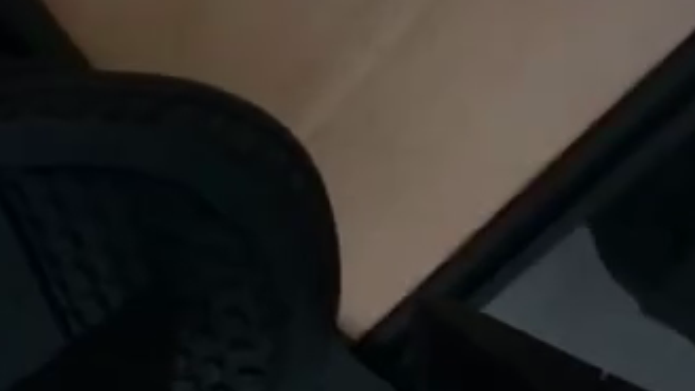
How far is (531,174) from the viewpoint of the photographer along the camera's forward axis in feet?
0.679

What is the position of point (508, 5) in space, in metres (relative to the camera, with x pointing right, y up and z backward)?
(0.040, 0.049, -0.186)

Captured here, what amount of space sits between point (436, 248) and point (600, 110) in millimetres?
60

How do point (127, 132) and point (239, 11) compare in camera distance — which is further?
point (239, 11)

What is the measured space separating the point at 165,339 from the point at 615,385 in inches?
2.21

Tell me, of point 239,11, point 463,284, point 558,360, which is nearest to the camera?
point 558,360

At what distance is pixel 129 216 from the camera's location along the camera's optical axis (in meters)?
0.106

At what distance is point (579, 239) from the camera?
21.7 centimetres

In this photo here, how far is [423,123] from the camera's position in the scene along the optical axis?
0.657 feet

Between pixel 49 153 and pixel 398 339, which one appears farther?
pixel 398 339

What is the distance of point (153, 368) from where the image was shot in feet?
0.281

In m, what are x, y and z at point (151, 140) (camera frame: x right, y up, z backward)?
(-0.030, 0.008, -0.101)

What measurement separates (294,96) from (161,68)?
0.039 m

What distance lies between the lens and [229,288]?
0.367ft

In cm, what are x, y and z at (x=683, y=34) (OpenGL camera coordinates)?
(8.3, 4.0, -18.9)

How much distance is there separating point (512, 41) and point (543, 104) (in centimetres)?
2.0

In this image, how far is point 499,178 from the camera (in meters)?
0.208

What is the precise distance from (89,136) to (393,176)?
0.391ft

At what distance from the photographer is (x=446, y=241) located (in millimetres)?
218

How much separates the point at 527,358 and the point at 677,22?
0.448 ft

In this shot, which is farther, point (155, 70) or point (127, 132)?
point (155, 70)

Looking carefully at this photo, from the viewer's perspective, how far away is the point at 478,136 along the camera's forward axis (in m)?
0.202

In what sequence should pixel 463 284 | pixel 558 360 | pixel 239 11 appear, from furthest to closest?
pixel 463 284, pixel 239 11, pixel 558 360
